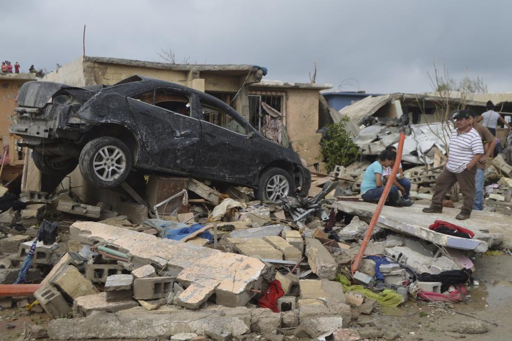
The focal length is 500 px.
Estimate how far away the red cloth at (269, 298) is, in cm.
494.5
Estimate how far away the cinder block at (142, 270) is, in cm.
486.7
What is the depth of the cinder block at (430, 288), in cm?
562.9
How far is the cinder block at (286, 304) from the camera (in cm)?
488.3
